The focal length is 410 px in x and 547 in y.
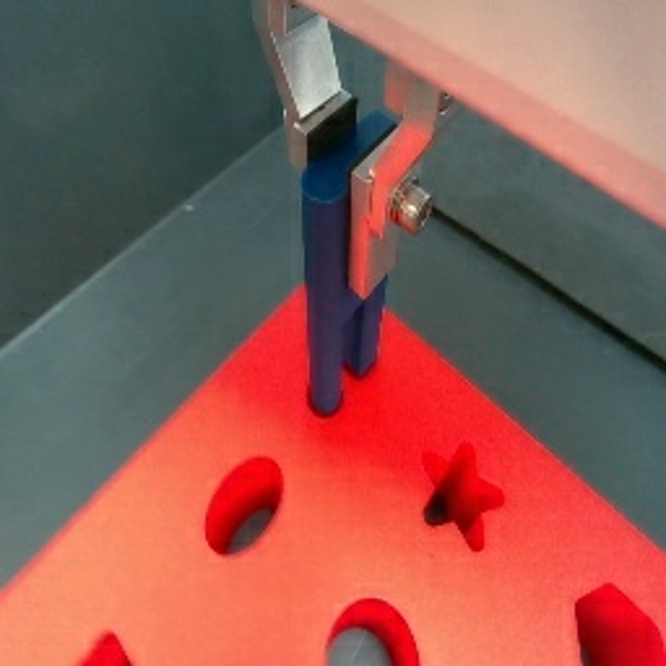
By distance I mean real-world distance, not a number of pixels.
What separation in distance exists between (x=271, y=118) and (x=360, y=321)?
261 mm

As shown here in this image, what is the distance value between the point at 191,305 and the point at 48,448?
107 mm

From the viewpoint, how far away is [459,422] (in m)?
0.197

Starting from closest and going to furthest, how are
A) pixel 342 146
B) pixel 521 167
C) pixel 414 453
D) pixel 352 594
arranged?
pixel 342 146, pixel 352 594, pixel 414 453, pixel 521 167

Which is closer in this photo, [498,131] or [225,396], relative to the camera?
[225,396]

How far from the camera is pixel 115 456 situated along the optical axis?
0.763 ft

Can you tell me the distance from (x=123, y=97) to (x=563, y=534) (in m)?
0.326

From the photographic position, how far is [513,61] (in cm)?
6.6

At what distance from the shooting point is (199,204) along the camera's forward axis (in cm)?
34.0

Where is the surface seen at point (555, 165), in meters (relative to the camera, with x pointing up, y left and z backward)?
(0.092, -0.168, -0.294)

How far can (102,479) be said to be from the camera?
22.5 centimetres

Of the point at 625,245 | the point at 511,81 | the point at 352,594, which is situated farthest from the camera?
the point at 625,245

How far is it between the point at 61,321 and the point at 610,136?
1.023ft

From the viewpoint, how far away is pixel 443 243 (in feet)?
1.082

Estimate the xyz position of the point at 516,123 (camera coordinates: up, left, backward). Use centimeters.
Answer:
(2.7, -3.2, -6.9)

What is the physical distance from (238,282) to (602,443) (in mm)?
254

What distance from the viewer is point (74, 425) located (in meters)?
0.240

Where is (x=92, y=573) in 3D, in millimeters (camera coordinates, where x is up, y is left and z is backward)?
(-71, 92, -158)

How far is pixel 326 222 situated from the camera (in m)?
0.122

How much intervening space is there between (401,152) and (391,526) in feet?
0.385

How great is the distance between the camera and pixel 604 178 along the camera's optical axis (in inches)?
2.51

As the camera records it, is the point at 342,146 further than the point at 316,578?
No

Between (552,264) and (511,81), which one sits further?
(552,264)
